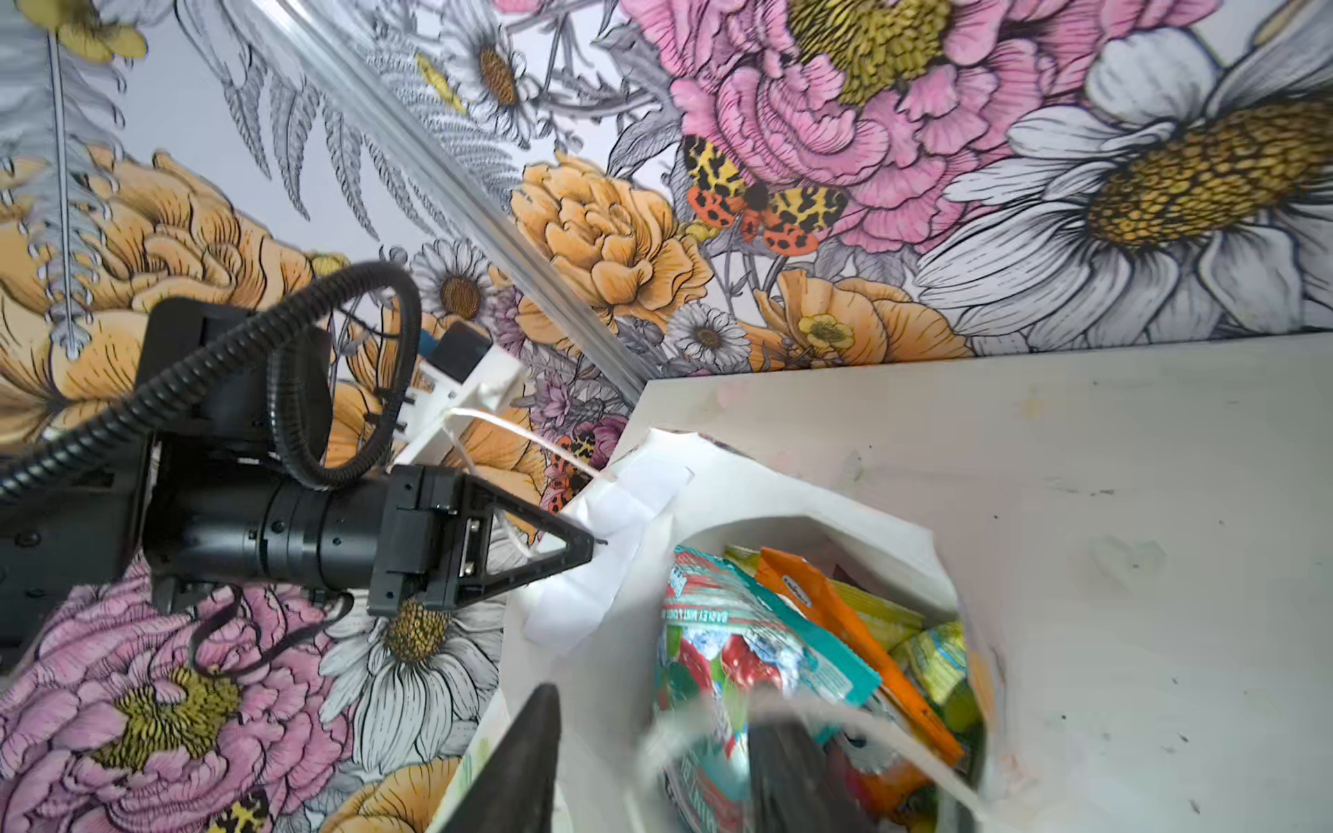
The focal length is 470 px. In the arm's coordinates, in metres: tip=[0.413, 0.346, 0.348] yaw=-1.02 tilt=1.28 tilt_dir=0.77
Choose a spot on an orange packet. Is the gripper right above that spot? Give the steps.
Orange packet: at (784, 574)
Spot straight below the gripper: below the picture
Offset right in the picture ≈ -0.028 m
Offset up in the picture ≈ 0.100 m
Picture right, in the arm's axes = (cos(yaw), sin(yaw)) = (cos(-1.02), sin(-1.02)) = (0.523, -0.852)
Picture up, in the arm's axes = (-sin(yaw), cos(yaw)) = (0.852, 0.523)
Move = offset right * picture right + offset up * picture up = -0.028 * (0.523, -0.852) + 0.100 * (0.852, 0.523) = (0.071, 0.076) m
Target = tip + move = (0.413, 0.346) + (0.071, 0.076) = (0.484, 0.422) m
Distance to move = sqrt(0.071^2 + 0.076^2) = 0.104 m
Lined up (within 0.02 m)? 0.104 >= 0.02, so no
